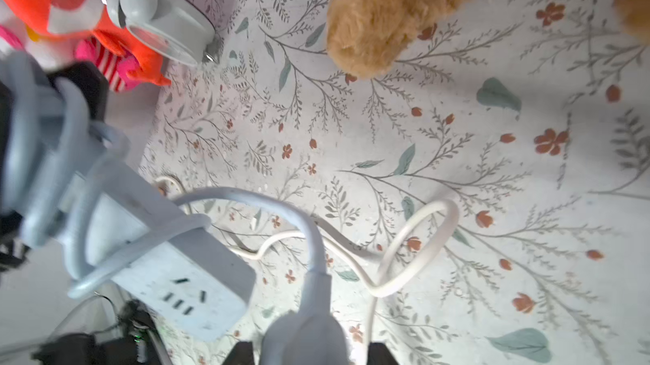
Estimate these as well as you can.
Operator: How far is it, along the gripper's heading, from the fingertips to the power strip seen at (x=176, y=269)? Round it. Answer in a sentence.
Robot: Moving straight along its axis, the tool tip reaches the level of the power strip seen at (x=176, y=269) after 5 cm.
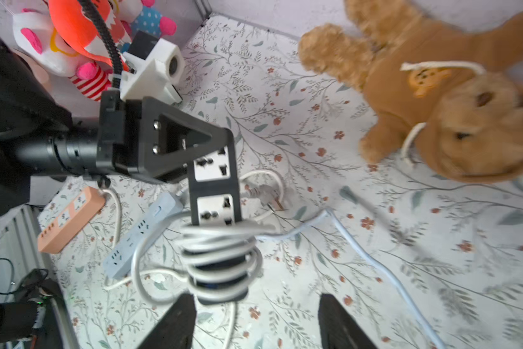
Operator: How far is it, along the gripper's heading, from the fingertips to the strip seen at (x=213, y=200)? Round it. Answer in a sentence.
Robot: Moving straight along its axis, the tool tip reaches the level of the strip seen at (x=213, y=200) after 11 cm.
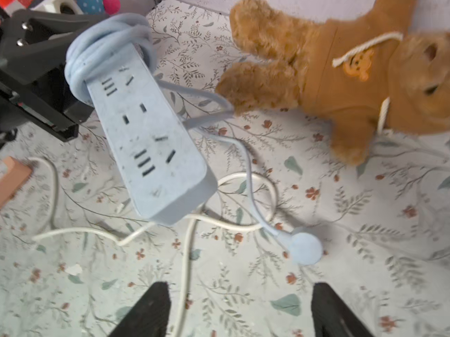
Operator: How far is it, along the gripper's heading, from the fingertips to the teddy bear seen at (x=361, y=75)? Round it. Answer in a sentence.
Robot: Moving straight along its axis, the tool tip reaches the level of the teddy bear seen at (x=361, y=75) after 23 cm.
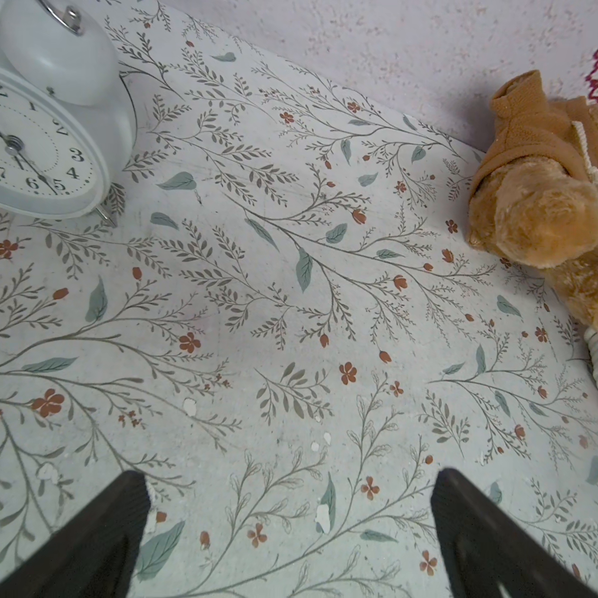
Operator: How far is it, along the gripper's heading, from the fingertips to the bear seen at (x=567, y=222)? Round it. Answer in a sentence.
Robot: Moving straight along its axis, the tool tip reaches the level of the bear seen at (x=567, y=222) after 18 cm.
